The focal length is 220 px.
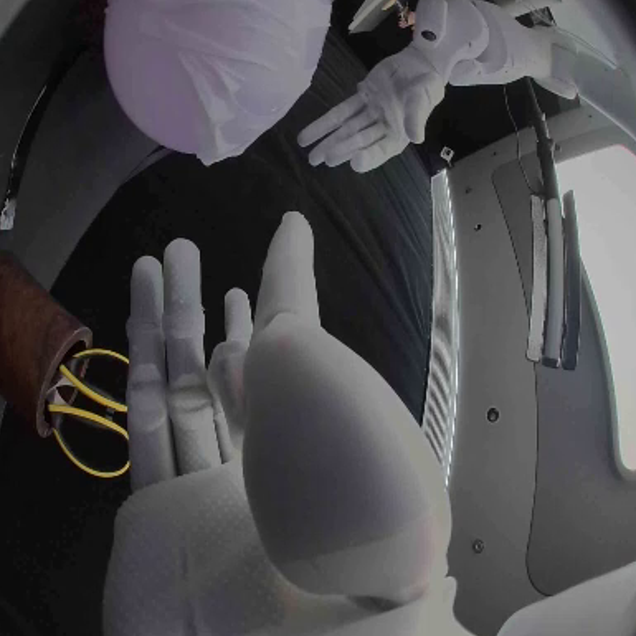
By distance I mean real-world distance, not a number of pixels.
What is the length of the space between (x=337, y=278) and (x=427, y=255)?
4.039ft

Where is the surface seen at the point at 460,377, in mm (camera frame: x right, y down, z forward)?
(1016, 317, 1386)

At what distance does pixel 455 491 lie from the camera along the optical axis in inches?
42.01

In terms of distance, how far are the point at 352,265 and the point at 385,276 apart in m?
0.304

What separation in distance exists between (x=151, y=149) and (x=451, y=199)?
2.653 m

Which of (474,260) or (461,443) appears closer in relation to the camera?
(461,443)

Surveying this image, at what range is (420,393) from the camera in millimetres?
1446

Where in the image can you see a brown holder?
(10, 339)

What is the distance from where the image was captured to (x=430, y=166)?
2.381 m

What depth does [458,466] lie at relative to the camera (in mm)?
1129

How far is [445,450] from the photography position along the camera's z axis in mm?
1224

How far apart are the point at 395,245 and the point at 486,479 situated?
1342mm

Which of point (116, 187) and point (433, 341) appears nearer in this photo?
point (116, 187)

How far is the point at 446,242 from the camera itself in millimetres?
1945

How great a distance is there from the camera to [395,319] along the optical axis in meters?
1.347

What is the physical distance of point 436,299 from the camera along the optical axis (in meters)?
1.745

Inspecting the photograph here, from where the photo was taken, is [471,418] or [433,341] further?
[433,341]

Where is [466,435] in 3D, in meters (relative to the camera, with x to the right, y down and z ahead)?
(0.975, 0.580, 1.182)
